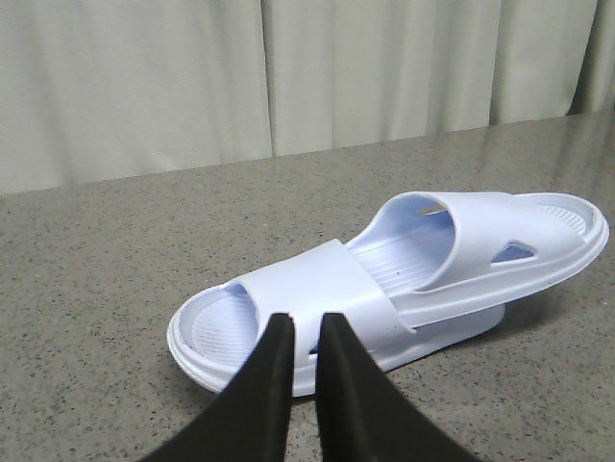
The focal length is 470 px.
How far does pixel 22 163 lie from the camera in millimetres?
517

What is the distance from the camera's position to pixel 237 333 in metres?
0.285

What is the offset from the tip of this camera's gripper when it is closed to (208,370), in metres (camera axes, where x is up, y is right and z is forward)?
(-0.051, -0.053, 0.137)

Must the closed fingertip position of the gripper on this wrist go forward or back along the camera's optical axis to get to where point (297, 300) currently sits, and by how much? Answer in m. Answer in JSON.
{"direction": "forward", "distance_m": 0.170}

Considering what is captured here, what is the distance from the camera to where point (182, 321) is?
0.279 m

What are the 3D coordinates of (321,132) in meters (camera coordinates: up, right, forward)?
(0.111, 0.019, 0.659)

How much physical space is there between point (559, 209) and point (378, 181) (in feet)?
0.841

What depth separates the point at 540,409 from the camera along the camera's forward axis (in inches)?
11.04

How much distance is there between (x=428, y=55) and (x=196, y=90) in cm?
33.4

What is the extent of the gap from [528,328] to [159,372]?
0.838 ft

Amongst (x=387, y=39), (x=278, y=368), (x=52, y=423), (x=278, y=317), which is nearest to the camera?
(x=278, y=368)

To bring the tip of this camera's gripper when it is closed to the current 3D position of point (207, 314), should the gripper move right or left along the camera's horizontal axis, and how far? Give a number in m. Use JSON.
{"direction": "left", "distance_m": 0.064}

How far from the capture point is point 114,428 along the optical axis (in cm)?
26.2

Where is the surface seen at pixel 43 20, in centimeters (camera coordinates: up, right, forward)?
(19.2, -26.6, 48.1)

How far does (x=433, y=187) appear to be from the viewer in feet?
1.853

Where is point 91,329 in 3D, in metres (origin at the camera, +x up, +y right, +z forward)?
(-0.082, -0.150, 0.332)

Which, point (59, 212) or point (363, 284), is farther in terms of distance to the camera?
point (59, 212)

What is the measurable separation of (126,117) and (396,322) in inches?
16.40

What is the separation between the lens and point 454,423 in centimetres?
27.0

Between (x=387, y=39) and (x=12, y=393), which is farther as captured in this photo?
(x=387, y=39)

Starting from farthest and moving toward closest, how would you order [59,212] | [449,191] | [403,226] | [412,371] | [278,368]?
1. [449,191]
2. [59,212]
3. [403,226]
4. [412,371]
5. [278,368]

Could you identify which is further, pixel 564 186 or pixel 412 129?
pixel 412 129

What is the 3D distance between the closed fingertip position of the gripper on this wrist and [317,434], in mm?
170

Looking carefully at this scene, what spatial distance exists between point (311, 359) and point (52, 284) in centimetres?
23.5

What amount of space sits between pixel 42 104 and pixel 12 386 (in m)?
0.328

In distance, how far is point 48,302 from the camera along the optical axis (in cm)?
35.7

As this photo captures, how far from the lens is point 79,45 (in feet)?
1.648
